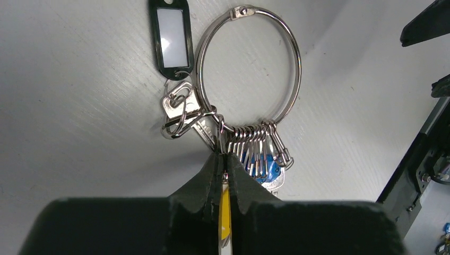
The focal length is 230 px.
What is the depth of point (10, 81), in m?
0.101
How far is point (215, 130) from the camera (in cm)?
15.9
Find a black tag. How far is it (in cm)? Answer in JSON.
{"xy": [174, 26], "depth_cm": 12.9}
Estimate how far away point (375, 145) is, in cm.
27.0
